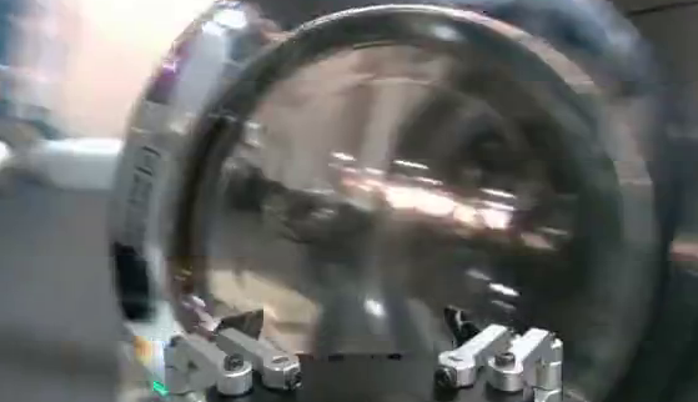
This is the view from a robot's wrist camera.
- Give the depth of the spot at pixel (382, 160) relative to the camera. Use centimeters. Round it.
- That's 22 cm.
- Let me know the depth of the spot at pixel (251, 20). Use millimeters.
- Approximately 183 mm.
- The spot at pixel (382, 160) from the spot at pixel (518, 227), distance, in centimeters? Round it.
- Approximately 8 cm.
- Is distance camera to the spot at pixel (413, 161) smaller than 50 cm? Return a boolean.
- True
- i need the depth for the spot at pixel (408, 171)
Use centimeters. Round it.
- The depth is 22 cm.
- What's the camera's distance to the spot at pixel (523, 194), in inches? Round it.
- 8 in, roughly.
